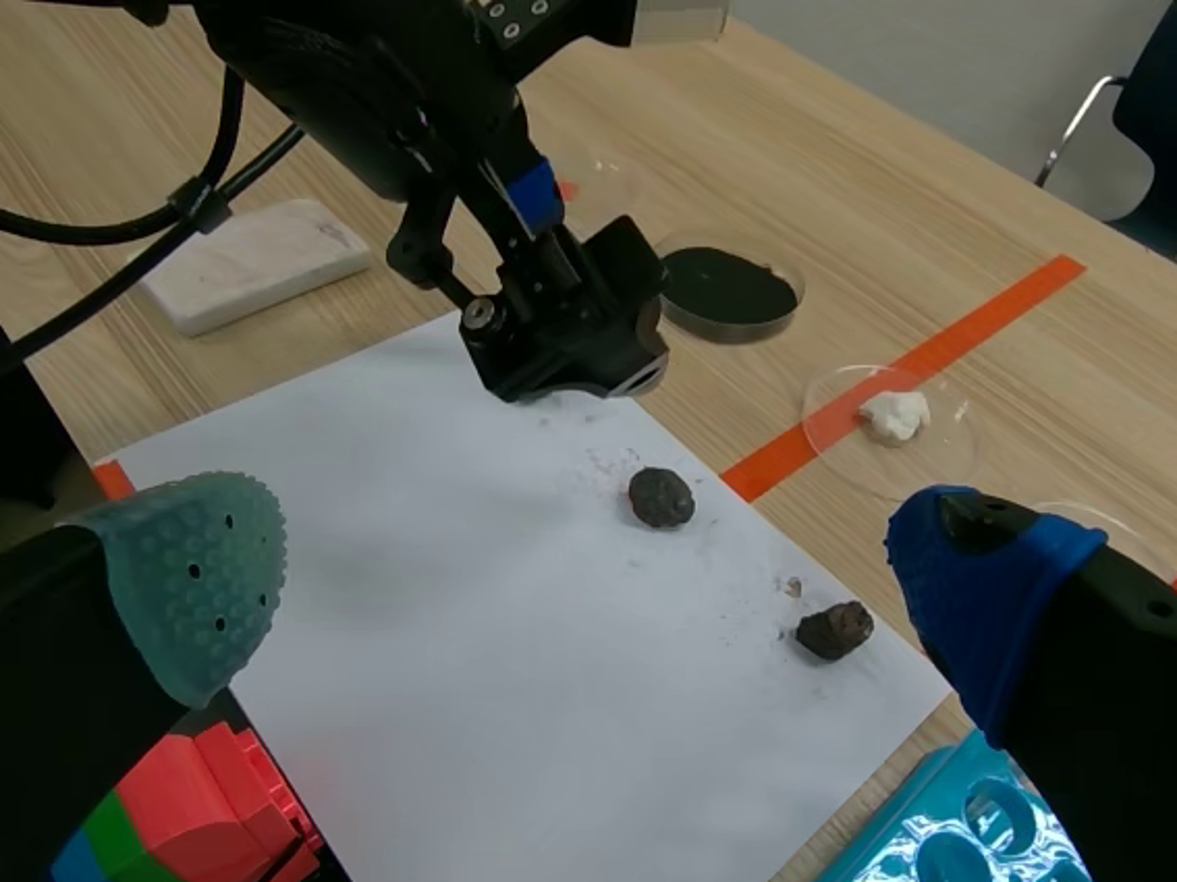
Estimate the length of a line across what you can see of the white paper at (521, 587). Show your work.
Actual size: about 21.3 cm
Opposite edges: (308, 806), (669, 436)
Size in the image = sqrt((669 - 308)^2 + (806 - 436)^2) = 517 px
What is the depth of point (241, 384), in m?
0.374
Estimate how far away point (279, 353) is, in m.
0.389
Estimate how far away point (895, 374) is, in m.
0.437
